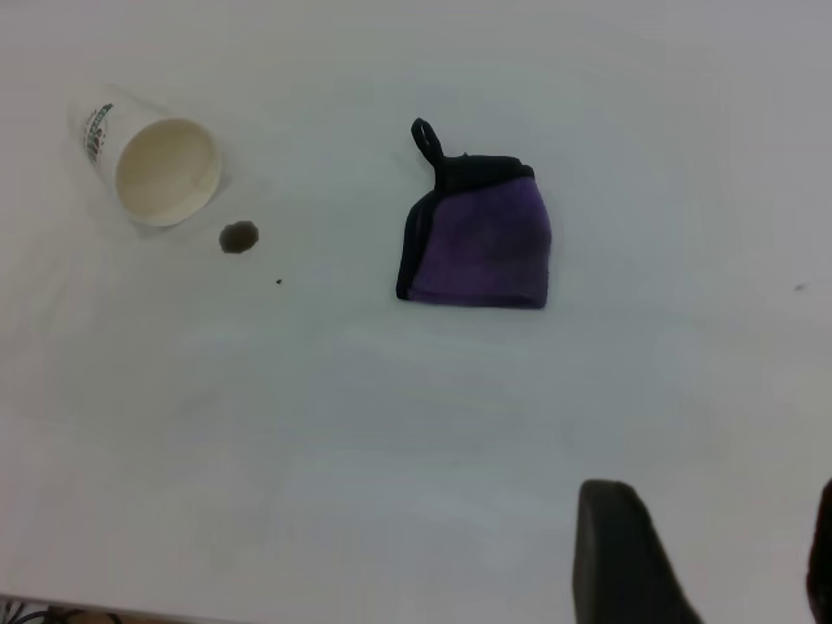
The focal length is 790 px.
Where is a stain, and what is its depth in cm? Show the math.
Pixel: (238, 237)
Endpoints: (220, 243), (257, 231)
Apparent span = √((257 − 220)² + (243 − 231)²) = 39 px
Physical span ≈ 3.0 cm
Distance from the camera = focal length × physical span / apparent span = 790 × 3.0 / 39 = 60.8 cm
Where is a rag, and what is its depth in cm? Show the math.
Pixel: (482, 239)
Endpoints: (411, 210), (549, 223)
Apparent span = √((549 − 411)² + (223 − 210)²) = 139 px
Physical span ≈ 10.3 cm
Distance from the camera = focal length × physical span / apparent span = 790 × 10.3 / 139 = 58.5 cm
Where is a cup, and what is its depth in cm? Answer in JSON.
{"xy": [155, 161], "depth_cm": 63.3}
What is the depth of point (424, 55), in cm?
70.5
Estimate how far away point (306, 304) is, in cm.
57.7
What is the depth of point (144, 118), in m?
0.60
